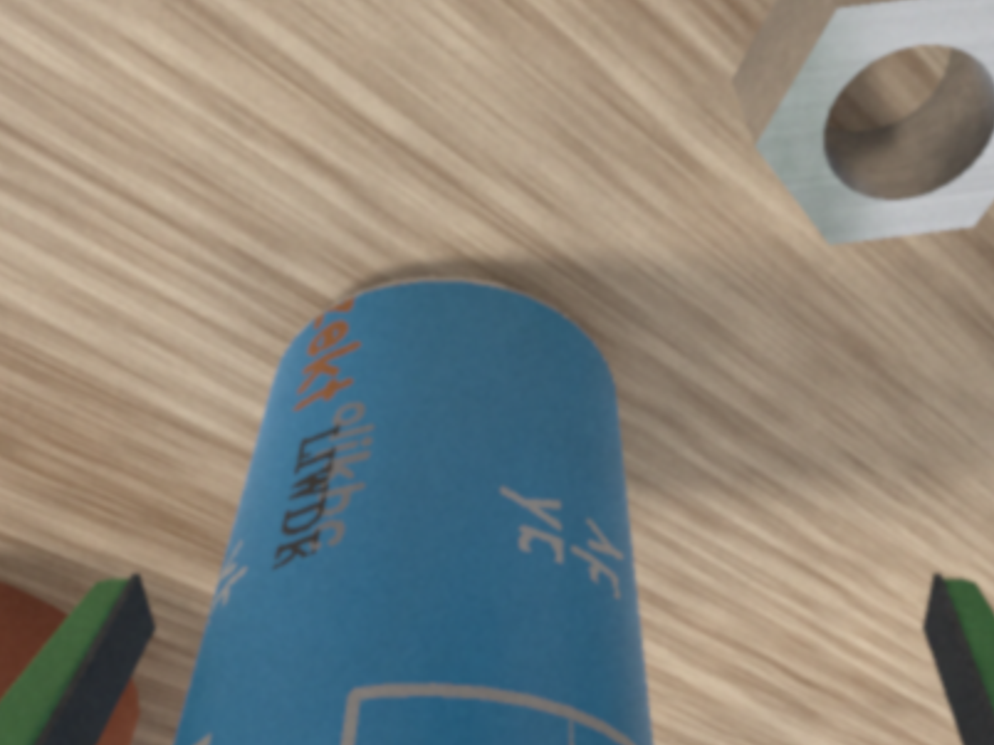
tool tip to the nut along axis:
3 centimeters
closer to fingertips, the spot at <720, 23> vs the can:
The can
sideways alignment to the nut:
Right by 5 centimeters
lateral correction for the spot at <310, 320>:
Left
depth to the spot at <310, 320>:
15 centimeters
